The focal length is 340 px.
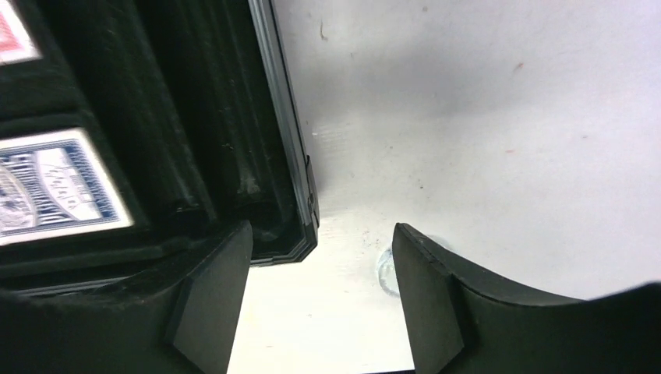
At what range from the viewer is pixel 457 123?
0.208m

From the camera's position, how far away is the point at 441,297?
8.7 cm

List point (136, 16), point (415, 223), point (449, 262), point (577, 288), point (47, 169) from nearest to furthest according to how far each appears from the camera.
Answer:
1. point (449, 262)
2. point (136, 16)
3. point (47, 169)
4. point (415, 223)
5. point (577, 288)

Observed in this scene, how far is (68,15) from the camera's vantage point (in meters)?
0.157

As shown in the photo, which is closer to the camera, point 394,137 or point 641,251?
point 394,137

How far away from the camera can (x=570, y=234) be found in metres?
0.251

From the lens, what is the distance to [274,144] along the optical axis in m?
0.171

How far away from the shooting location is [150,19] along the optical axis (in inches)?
6.17

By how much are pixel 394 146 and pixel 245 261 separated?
123mm

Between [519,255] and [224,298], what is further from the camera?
[519,255]

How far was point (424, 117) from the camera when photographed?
0.207m

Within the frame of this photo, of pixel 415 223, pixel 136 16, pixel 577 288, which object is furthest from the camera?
pixel 577 288

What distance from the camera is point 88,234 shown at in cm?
21.4

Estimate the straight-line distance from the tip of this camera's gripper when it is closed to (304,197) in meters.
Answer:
0.032

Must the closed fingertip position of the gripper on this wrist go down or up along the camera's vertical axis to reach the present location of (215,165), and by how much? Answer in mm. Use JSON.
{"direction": "up", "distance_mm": 30}

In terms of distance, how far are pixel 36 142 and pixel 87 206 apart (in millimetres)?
44

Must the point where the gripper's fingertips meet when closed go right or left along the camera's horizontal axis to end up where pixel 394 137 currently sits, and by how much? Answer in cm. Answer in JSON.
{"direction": "right", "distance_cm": 4.5}

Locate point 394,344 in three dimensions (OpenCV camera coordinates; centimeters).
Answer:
(6.3, 14.7, 31.4)

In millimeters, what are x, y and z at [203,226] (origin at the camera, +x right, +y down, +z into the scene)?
(-77, 25, 209)

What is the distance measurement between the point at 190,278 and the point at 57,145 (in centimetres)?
16.1

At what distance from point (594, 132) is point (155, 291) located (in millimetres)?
255

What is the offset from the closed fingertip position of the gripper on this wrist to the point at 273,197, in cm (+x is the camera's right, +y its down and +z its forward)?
(-2.9, -1.2, 5.1)

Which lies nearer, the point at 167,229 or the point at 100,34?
the point at 100,34

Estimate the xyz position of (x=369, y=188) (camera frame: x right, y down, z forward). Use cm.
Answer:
(2.8, 0.1, 23.1)

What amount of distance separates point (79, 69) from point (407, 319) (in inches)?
7.67

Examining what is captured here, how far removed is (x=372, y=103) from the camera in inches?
7.95

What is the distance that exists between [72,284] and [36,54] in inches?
5.25
